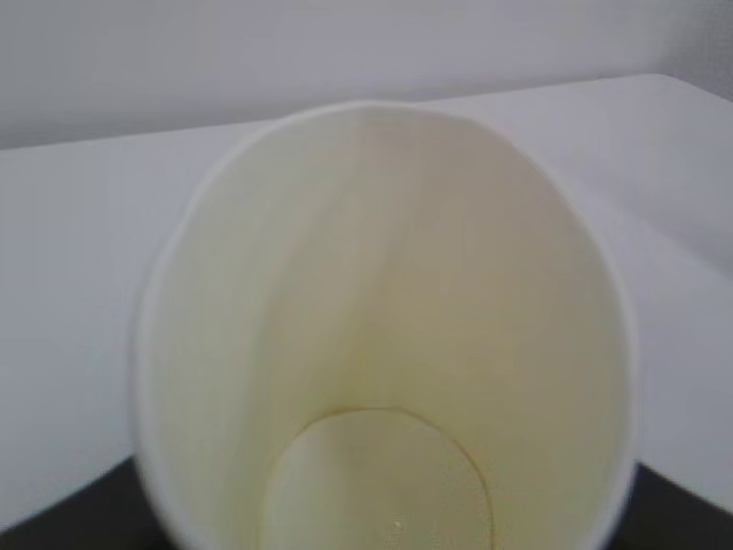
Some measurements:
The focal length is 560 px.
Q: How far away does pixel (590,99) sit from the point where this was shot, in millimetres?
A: about 566 mm
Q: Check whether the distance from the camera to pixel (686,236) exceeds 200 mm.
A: yes
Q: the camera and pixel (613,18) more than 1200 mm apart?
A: no
